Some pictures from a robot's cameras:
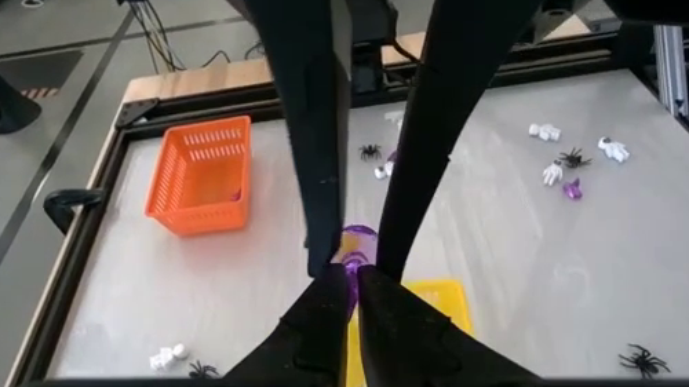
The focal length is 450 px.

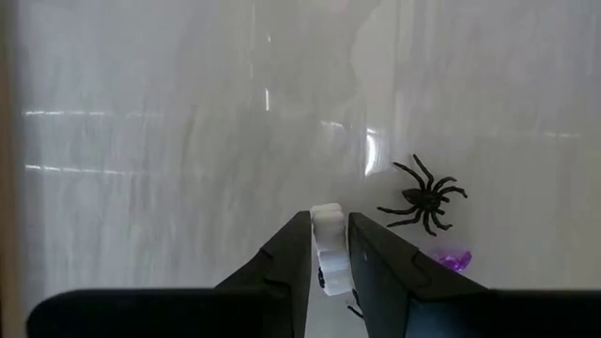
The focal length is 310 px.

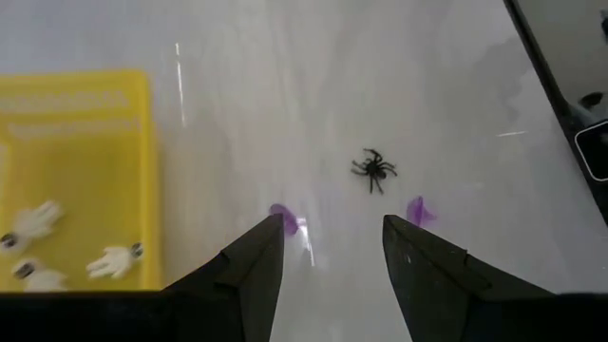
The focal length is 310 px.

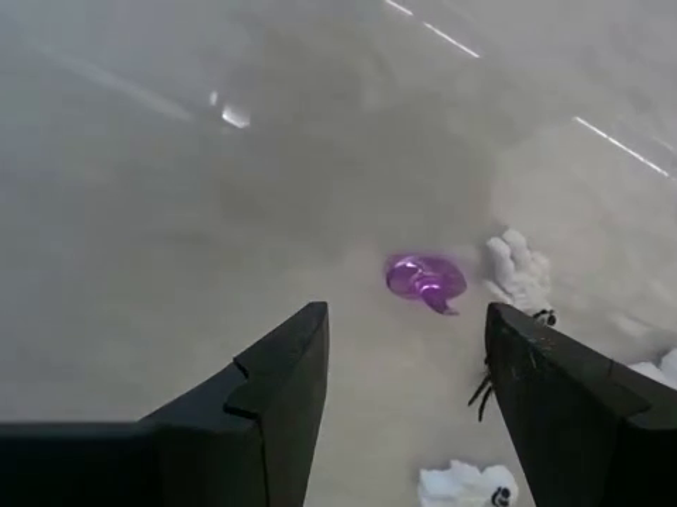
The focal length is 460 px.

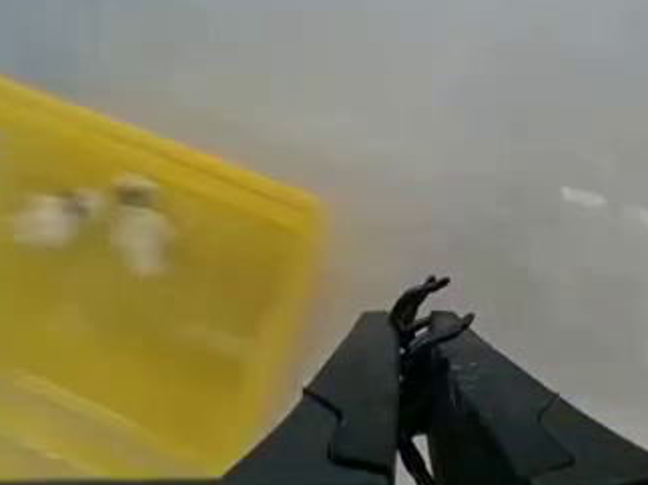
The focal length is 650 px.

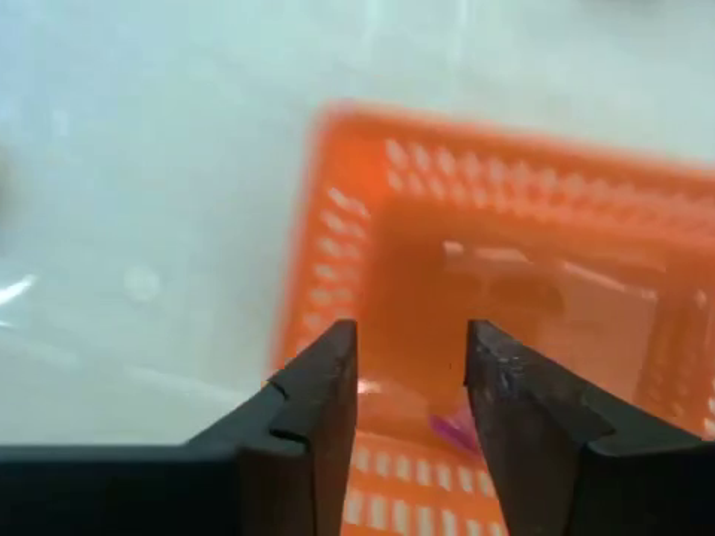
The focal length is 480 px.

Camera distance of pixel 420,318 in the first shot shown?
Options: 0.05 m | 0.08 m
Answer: 0.08 m
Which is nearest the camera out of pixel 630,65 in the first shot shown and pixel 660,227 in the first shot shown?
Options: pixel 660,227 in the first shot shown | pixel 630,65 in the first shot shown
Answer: pixel 660,227 in the first shot shown
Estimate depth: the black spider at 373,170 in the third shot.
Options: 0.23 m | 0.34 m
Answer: 0.23 m
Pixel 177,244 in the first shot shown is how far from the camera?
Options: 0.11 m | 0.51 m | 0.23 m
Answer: 0.51 m
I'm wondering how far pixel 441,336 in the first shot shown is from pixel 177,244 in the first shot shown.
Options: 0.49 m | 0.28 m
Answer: 0.49 m
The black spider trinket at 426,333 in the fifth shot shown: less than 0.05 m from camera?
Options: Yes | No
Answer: No
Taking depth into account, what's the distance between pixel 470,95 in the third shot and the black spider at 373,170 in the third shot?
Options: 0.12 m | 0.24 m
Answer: 0.12 m
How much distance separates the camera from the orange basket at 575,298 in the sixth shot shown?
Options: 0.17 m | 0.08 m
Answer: 0.17 m
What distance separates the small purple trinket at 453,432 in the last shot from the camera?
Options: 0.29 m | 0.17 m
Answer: 0.17 m
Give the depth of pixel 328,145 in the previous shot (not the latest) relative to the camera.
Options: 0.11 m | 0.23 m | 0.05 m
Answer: 0.23 m
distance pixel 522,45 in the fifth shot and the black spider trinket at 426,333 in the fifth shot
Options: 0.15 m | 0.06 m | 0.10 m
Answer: 0.15 m
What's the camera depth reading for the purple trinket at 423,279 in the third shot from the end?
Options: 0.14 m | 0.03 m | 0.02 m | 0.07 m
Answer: 0.14 m
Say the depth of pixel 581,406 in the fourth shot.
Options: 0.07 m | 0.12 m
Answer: 0.07 m
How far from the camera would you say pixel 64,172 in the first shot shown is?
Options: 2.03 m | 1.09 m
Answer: 2.03 m
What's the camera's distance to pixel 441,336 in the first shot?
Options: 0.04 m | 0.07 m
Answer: 0.07 m
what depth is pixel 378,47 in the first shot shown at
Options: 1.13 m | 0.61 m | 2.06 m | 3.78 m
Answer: 0.61 m
